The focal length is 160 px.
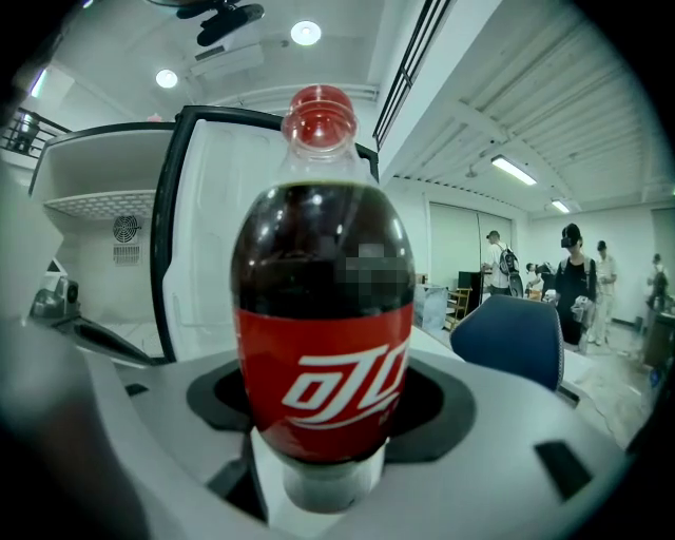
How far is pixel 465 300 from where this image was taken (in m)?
2.405

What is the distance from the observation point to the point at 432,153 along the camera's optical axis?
1871 mm

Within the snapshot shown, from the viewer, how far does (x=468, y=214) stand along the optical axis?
117.22 inches

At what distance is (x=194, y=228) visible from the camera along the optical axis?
0.175 m

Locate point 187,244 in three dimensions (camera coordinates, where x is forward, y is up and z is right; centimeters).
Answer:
(16.8, 3.2, -19.1)

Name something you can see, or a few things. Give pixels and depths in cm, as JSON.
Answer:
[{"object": "bottle", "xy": [322, 307], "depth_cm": 5.0}]

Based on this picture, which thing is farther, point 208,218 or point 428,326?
point 428,326

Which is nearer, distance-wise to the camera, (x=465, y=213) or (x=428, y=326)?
(x=428, y=326)

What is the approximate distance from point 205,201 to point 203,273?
4.02 inches

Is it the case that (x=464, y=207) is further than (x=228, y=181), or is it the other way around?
(x=464, y=207)

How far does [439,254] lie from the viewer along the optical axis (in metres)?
3.024

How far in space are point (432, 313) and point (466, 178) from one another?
8.945ft

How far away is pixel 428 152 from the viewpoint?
1860 millimetres

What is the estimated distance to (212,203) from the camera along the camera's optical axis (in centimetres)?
19.0

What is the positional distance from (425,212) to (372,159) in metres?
3.326

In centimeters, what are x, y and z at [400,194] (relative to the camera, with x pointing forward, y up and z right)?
(287.1, 147.3, 138.2)

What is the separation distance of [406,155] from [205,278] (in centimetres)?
249.6

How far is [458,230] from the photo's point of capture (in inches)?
118.07
